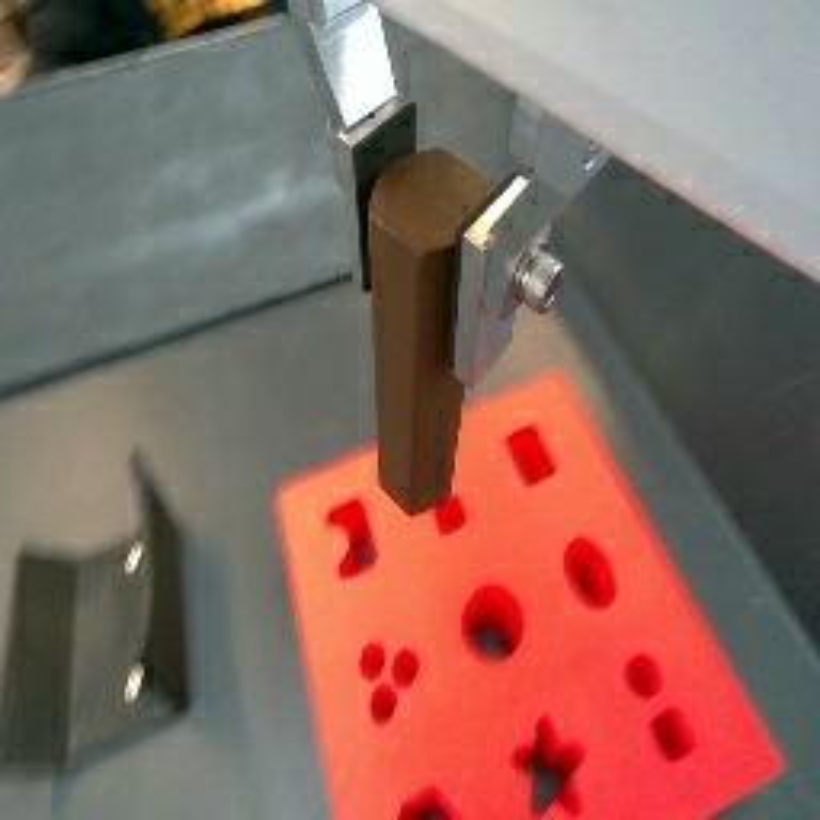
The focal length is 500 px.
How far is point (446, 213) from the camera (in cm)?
12.1
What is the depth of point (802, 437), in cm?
31.3
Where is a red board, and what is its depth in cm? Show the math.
Pixel: (526, 645)
Endpoints: (317, 723), (676, 576)
Apparent size = sqrt((676 - 317)^2 + (723 - 576)^2) = 388 px
Physical size ≈ 22.9 cm
Distance = focal length * physical size / apparent size = 500 * 22.9 / 388 = 29.5 cm
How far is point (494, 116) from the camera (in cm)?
54.4
